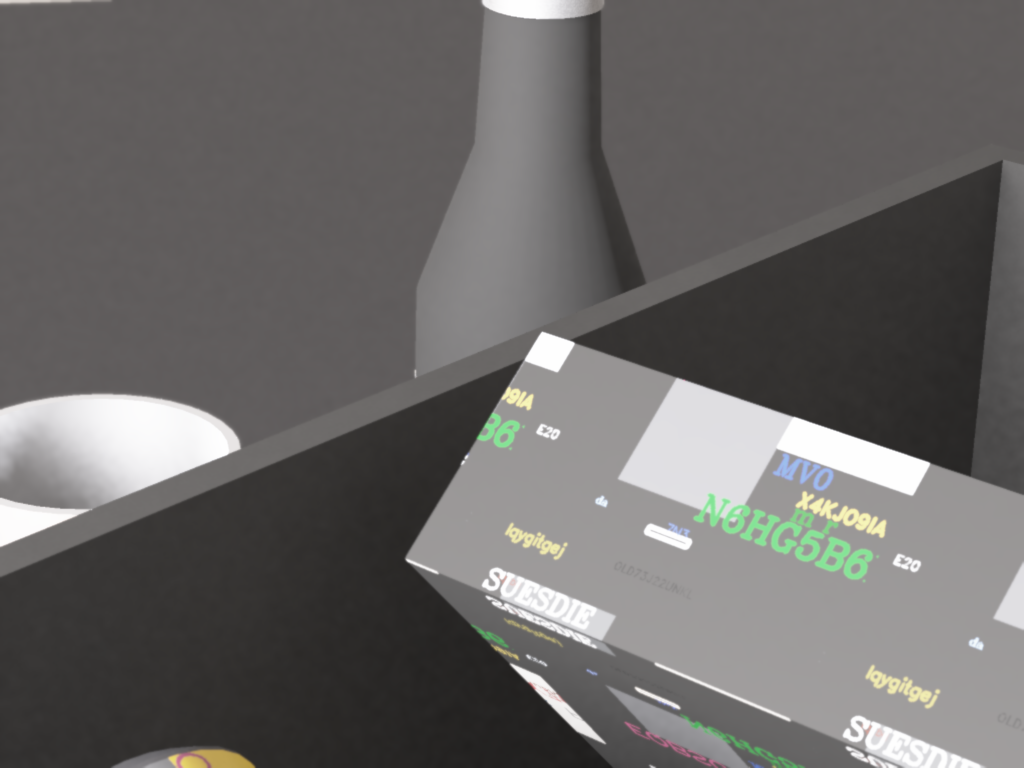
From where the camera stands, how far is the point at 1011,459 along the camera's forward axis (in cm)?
74.3

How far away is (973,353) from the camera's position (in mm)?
736

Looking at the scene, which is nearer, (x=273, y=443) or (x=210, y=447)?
(x=273, y=443)

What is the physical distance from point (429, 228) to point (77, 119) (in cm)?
73.5

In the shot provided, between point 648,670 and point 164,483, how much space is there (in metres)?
0.100

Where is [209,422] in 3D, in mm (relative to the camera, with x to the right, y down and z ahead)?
(-76, 10, 690)

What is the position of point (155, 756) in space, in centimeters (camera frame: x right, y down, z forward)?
(-5.7, 5.9, 44.1)

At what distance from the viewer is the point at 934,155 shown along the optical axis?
14.097ft

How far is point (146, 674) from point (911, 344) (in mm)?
264

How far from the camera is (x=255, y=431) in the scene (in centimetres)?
324.0

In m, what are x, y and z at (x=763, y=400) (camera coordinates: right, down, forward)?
(0.060, 0.004, 0.660)

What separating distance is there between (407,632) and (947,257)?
0.679ft

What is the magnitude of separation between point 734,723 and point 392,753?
117mm

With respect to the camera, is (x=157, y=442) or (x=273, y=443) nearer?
(x=273, y=443)

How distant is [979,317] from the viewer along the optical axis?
0.733 m

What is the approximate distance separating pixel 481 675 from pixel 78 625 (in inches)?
4.96

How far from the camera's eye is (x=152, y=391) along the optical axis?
3341 millimetres

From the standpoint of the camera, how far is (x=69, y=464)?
0.707m

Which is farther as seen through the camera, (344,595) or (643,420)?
(344,595)

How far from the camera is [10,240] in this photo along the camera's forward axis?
3820 mm

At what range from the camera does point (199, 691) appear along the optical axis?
53.1 cm

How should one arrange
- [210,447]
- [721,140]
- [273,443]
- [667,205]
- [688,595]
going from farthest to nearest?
[721,140] → [667,205] → [210,447] → [273,443] → [688,595]

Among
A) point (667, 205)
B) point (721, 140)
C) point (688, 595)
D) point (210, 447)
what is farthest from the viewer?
point (721, 140)
